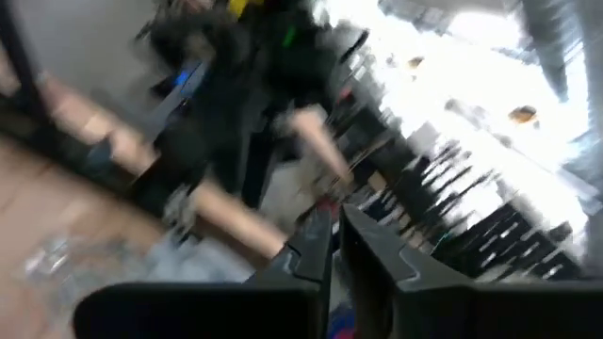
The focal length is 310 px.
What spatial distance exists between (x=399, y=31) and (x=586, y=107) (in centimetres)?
211.9

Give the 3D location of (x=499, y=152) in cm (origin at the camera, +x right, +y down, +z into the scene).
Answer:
(212.6, -16.8, 324.6)

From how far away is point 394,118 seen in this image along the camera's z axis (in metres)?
3.763

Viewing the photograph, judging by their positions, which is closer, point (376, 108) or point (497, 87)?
point (497, 87)

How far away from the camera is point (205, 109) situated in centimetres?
21.6

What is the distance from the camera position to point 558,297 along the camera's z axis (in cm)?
3.5

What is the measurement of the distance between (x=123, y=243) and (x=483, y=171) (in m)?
3.540

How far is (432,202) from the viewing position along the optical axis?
3252 millimetres

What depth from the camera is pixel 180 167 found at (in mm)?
452

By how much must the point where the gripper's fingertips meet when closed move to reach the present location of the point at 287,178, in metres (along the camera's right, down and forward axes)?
(-0.142, 0.099, 3.360)

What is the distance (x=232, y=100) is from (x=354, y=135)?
3707 mm

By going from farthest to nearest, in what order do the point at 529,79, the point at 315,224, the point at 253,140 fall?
the point at 529,79
the point at 253,140
the point at 315,224

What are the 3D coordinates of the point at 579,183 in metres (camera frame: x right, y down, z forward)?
(2.625, 0.143, 2.859)

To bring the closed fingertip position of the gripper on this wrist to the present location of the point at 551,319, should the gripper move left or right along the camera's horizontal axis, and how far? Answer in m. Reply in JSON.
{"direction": "right", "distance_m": 0.019}

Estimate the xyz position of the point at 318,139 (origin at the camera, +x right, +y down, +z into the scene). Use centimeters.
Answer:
(13.3, -19.3, 212.4)

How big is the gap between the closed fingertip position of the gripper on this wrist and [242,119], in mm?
126

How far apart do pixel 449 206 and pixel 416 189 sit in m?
0.368

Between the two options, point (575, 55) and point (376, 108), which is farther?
point (376, 108)

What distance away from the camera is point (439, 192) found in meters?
3.276

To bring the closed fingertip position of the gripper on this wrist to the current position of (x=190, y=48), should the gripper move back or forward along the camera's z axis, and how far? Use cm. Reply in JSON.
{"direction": "forward", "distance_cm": 8.6}

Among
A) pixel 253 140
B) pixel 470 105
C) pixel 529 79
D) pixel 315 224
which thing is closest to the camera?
pixel 315 224

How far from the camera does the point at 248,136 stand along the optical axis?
0.715 ft

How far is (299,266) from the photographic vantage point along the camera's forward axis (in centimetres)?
6.4

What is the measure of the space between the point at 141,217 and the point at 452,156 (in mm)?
3492

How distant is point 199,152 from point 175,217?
0.456ft

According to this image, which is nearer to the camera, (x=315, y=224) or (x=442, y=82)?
(x=315, y=224)

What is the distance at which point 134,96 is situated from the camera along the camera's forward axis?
2.213 meters
